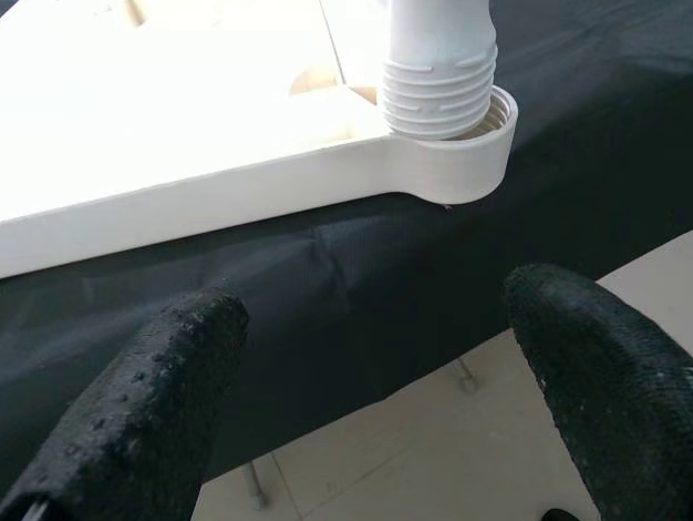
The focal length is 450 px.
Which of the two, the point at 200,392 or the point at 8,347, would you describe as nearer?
the point at 200,392

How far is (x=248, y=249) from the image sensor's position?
0.224m

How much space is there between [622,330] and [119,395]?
0.074 metres

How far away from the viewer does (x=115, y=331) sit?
0.211 m

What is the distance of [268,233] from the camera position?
229mm

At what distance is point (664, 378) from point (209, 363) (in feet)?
0.230

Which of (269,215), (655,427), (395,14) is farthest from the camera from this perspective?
(269,215)

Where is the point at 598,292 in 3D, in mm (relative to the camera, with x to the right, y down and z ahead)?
(44, 6, 78)

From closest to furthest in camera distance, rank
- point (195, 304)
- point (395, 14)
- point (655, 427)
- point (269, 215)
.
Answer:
point (655, 427)
point (195, 304)
point (395, 14)
point (269, 215)

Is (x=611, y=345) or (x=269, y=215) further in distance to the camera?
(x=269, y=215)

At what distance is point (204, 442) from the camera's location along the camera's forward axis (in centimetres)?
7.5

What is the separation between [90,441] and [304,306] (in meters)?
0.169

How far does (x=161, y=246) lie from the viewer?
233 mm

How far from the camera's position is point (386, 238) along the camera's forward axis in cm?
22.7

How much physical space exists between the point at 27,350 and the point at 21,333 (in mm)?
10

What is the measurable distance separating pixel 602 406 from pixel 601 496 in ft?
0.049

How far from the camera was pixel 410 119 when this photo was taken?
0.185m

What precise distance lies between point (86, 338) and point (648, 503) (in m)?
0.225

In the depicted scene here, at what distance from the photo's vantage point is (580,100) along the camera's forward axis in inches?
10.20

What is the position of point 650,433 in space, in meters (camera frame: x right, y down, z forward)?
(0.041, 0.023, 0.060)

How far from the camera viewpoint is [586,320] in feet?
0.240

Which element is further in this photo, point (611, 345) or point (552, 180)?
point (552, 180)

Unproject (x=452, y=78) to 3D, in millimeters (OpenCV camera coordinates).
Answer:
(40, -69, 168)
